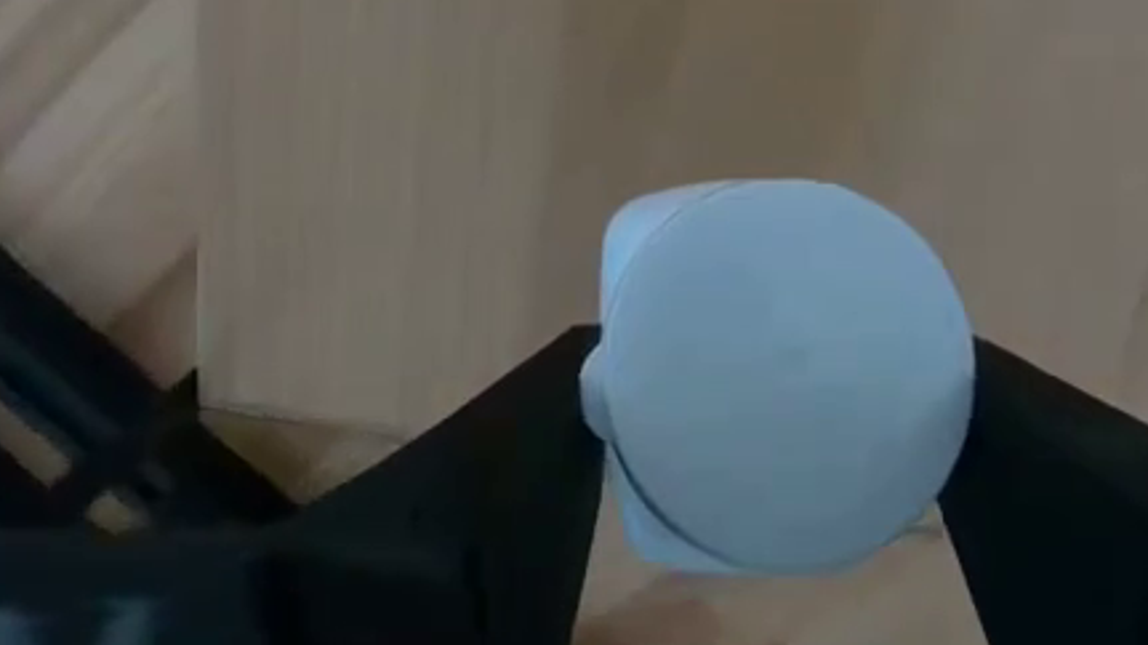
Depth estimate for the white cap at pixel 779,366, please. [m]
0.085
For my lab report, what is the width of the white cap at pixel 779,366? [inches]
1.6
